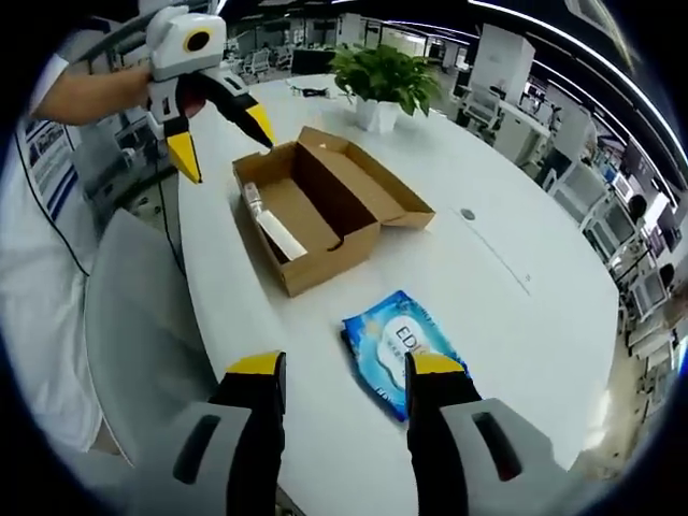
### What's the camera's distance to the potted plant seen at x=385, y=79? Reply in plain English.
It's roughly 0.494 m from the lens.

### Of the spot at pixel x=158, y=233 and the spot at pixel x=445, y=135, is the latter farther from the camera? Yes or no?
yes

### Could you work out the distance between the potted plant seen at x=385, y=79 and the spot at pixel x=491, y=310? Reply in plain English.
I get 0.637 m.

### Is it the case that the spot at pixel x=491, y=310 lies farther from the camera than the spot at pixel x=449, y=254? Yes or no?
no

### Which is farther away in this picture, the spot at pixel x=406, y=277 or the spot at pixel x=491, y=224? Reply in plain English.
Farther: the spot at pixel x=491, y=224

